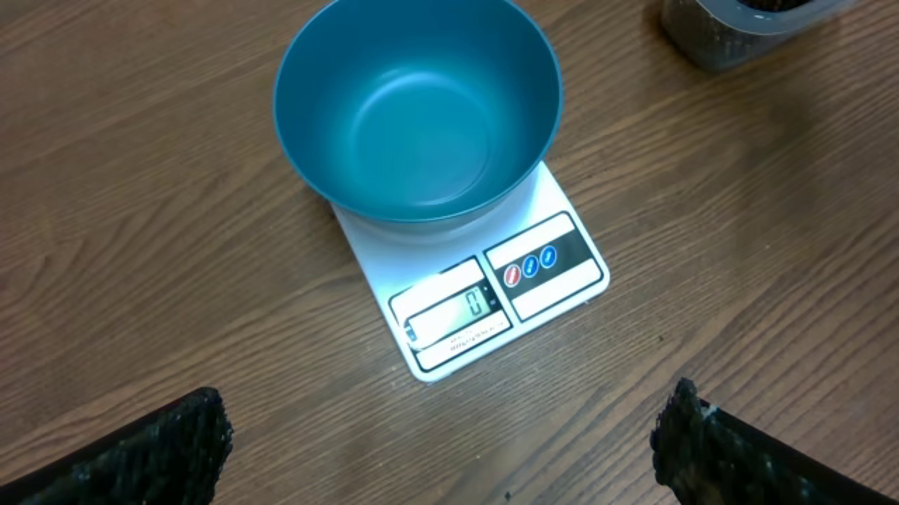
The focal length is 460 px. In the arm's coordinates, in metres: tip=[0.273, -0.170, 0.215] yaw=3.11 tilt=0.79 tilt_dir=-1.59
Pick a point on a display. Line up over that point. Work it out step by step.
Display: at (464, 309)
Spot straight below the gripper: (453, 411)
Error right in the image ≈ 0.006 m
Error up in the image ≈ 0.066 m
Image right, in the arm's axes = (cos(yaw), sin(yaw)) = (cos(3.11), sin(3.11)) = (-1.000, 0.032)
Image up, in the arm's axes = (-sin(yaw), cos(yaw)) = (-0.032, -1.000)
Move = error right * image right + error up * image up = 0.006 * (-1.000, 0.032) + 0.066 * (-0.032, -1.000) = (-0.008, -0.066) m
New position = tip + move = (0.273, -0.170) + (-0.008, -0.066) = (0.265, -0.236) m
Length of the move = sqrt((-0.008)^2 + (-0.066)^2) = 0.066 m
Lined up to begin with (within 0.02 m)? 0.066 >= 0.02, so no
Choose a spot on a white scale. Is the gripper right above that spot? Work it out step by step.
White scale: at (475, 281)
Spot straight below the gripper: (453, 411)
Error right in the image ≈ 0.014 m
Error up in the image ≈ 0.085 m
Image right, in the arm's axes = (cos(yaw), sin(yaw)) = (cos(3.11), sin(3.11)) = (-1.000, 0.032)
Image up, in the arm's axes = (-sin(yaw), cos(yaw)) = (-0.032, -1.000)
Move = error right * image right + error up * image up = 0.014 * (-1.000, 0.032) + 0.085 * (-0.032, -1.000) = (-0.017, -0.085) m
New position = tip + move = (0.273, -0.170) + (-0.017, -0.085) = (0.256, -0.255) m
Length of the move = sqrt((-0.017)^2 + (-0.085)^2) = 0.087 m
Lined up (within 0.02 m)? 0.087 >= 0.02, so no
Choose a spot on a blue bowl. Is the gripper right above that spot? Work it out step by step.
Blue bowl: at (419, 82)
Spot straight below the gripper: (453, 411)
Error right in the image ≈ -0.027 m
Error up in the image ≈ 0.228 m
Image right, in the arm's axes = (cos(yaw), sin(yaw)) = (cos(3.11), sin(3.11)) = (-1.000, 0.032)
Image up, in the arm's axes = (-sin(yaw), cos(yaw)) = (-0.032, -1.000)
Move = error right * image right + error up * image up = -0.027 * (-1.000, 0.032) + 0.228 * (-0.032, -1.000) = (0.020, -0.229) m
New position = tip + move = (0.273, -0.170) + (0.020, -0.229) = (0.293, -0.399) m
Length of the move = sqrt(0.020^2 + (-0.229)^2) = 0.230 m
Lined up (within 0.02 m)? 0.230 >= 0.02, so no
